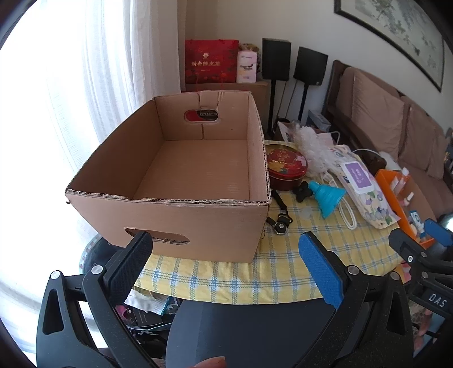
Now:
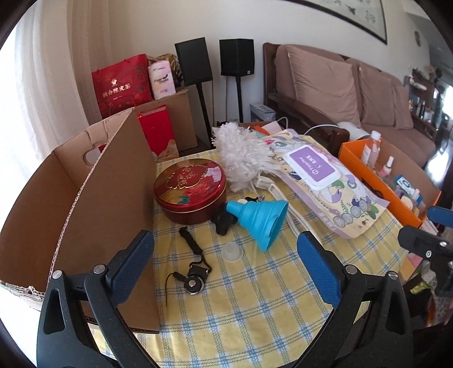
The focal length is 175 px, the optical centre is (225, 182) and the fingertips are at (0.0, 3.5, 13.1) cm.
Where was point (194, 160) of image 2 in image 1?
[286, 146]
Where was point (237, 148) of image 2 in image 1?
[318, 148]
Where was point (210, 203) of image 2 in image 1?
[297, 178]
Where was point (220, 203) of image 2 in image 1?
[301, 181]
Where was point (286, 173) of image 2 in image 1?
[341, 176]
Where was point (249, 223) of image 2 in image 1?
[322, 197]
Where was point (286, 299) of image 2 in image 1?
[333, 250]
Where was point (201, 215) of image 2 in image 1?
[288, 185]
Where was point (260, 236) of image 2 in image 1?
[327, 207]
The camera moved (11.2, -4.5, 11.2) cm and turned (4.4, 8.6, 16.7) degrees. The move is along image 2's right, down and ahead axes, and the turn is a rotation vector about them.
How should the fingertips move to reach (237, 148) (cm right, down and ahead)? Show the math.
In image 1: (318, 148)
Lens distortion: too large to triangulate
Depth ≈ 29.6 cm
Right of the camera ≈ 2.2 cm
Down from the camera ≈ -5.9 cm
Offset = (right, down, depth) − fingertips = (2.2, -5.9, 29.6) − (0.0, 3.5, 13.1) = (2.2, -9.4, 16.5) cm
If I closed now, would that point be between the fingertips? no
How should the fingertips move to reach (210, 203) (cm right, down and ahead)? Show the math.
In image 1: (297, 178)
Lens distortion: too large to triangulate
Depth ≈ 23.5 cm
Right of the camera = (x − centre x) × depth ÷ focal length = (210 − 225) × 23.5 ÷ 175 = -2.0 cm
Down from the camera = (y − centre y) × depth ÷ focal length = (203 − 182) × 23.5 ÷ 175 = 2.8 cm
Offset = (right, down, depth) − fingertips = (-2.0, 2.8, 23.5) − (0.0, 3.5, 13.1) = (-2.0, -0.7, 10.4) cm
If I closed now, would that point be between the fingertips? no
